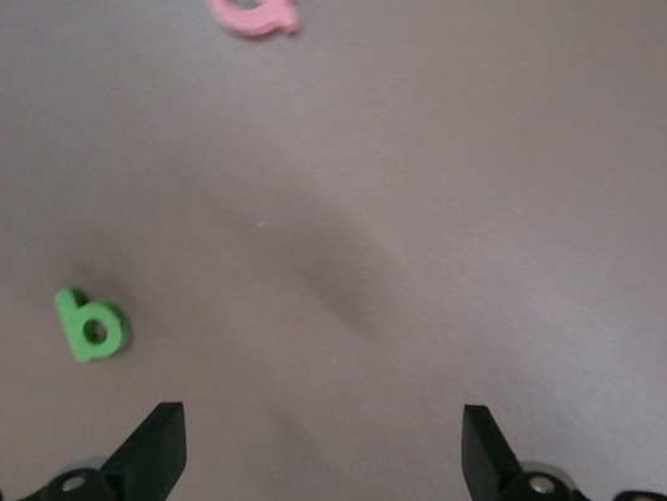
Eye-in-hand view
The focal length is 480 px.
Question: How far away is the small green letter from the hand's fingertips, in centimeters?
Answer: 12.0 centimeters

